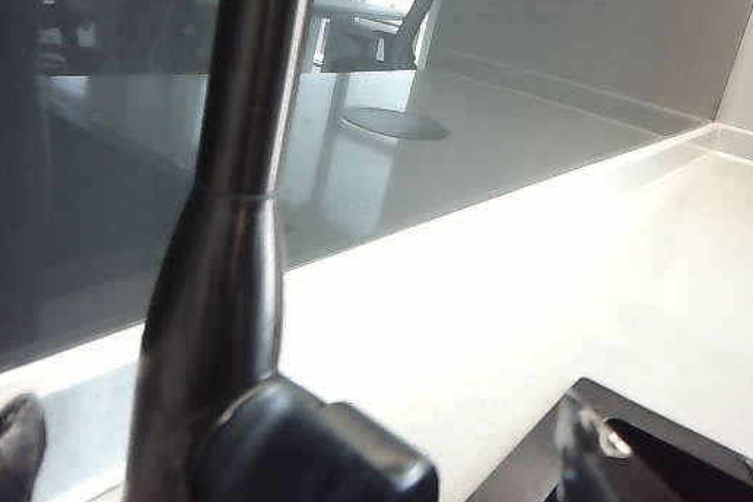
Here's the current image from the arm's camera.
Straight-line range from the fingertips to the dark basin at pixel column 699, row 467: thirty-three centimetres.
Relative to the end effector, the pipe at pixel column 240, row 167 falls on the left.
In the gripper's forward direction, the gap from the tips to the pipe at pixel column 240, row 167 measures nine centimetres.
